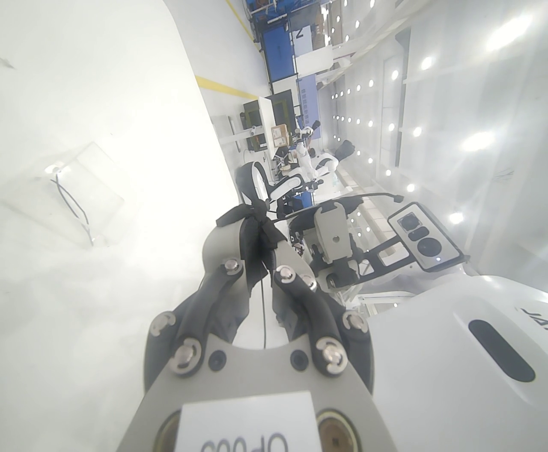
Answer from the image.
How far would I have to move to get from pixel (160, 229) to pixel (290, 361) in a straight line (cm)? No need to be exact.
Answer: 37 cm.
Can you measure pixel (50, 289) to pixel (183, 174) (cm)? No need to be exact.
Answer: 32 cm.
What's the range from the camera to pixel (183, 174) (cm)? No need to be exact.
Answer: 47 cm.
